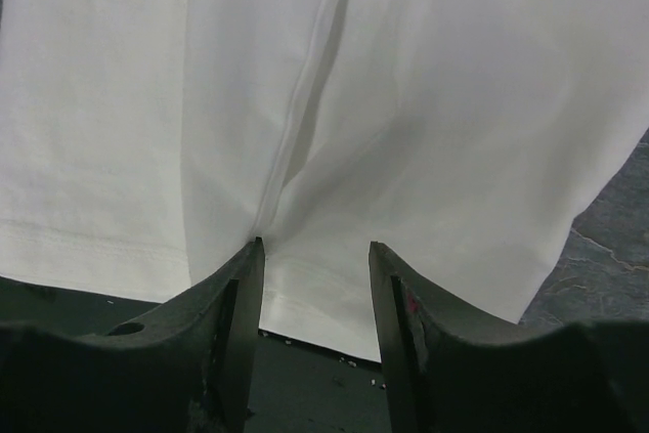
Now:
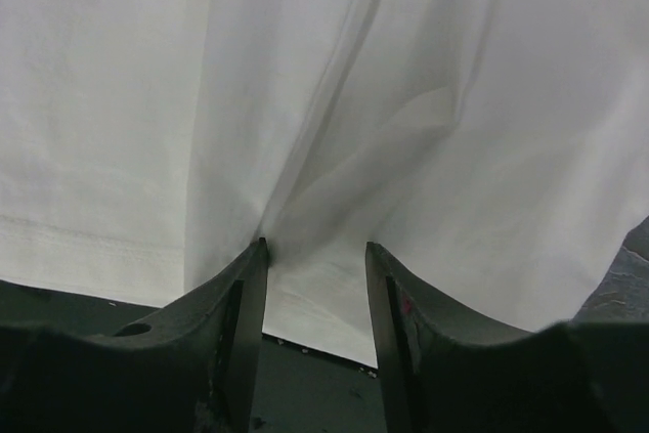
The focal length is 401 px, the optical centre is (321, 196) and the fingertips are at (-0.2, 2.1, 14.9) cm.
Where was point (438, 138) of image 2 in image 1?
[400, 136]
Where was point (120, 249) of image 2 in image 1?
[116, 248]
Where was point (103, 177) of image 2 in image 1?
[100, 183]
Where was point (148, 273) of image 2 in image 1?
[145, 271]
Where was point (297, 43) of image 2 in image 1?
[271, 55]
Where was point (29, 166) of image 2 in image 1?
[33, 176]
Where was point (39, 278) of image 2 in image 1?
[43, 277]
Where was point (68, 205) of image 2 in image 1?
[68, 209]
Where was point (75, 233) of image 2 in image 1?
[75, 235]
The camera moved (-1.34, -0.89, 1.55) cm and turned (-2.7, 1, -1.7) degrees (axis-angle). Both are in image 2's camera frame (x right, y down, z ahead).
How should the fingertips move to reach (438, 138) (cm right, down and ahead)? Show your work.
Same point in image 1: (400, 136)
Lens distortion: small
Without the rotation = (400, 136) rotated by (2.7, -1, 1.7) degrees = (395, 119)
Parallax in x = 395 - 438 = -43 px
Pixels from centre = 395 - 321 = 74 px
Depth = (focal length * move right - pixels from centre * move ahead) / parallax = (401 * (-1.34) - 74 * 1.55) / (-43) = (-537.34 - 114.7) / (-43) = -652.04 / (-43) = 15.2 cm
Right of the camera = (x - centre x) * depth / focal length = (438 - 321) * 15.2 / 401 = 4.4 cm
Down from the camera = (y - centre y) * depth / focal length = (138 - 196) * 15.2 / 401 = -2.2 cm
From the fingertips = (right, down, depth) - fingertips = (4.4, -2.2, 15.2) - (-0.2, 2.1, 14.9) = (4.6, -4.3, 0.3) cm
Would the fingertips close on that exact spot? no
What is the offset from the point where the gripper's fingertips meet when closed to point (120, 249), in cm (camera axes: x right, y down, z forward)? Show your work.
Same point in image 1: (116, 248)
Lens distortion: small
Without the rotation = (116, 248) rotated by (2.7, -1, 1.7) degrees = (107, 223)
Parallax in y = 223 - 249 = -26 px
Pixels from centre = 223 - 196 = 27 px
Depth = (focal length * move down - pixels from centre * move ahead) / parallax = (401 * (-0.89) - 27 * 1.55) / (-26) = (-356.89 - 41.85) / (-26) = -398.74 / (-26) = 15.3 cm
Right of the camera = (x - centre x) * depth / focal length = (120 - 321) * 15.3 / 401 = -7.7 cm
Down from the camera = (y - centre y) * depth / focal length = (249 - 196) * 15.3 / 401 = 2.0 cm
From the fingertips = (right, down, depth) - fingertips = (-7.7, 2.0, 15.3) - (-0.2, 2.1, 14.9) = (-7.5, -0.1, 0.4) cm
Would the fingertips close on that exact spot? no
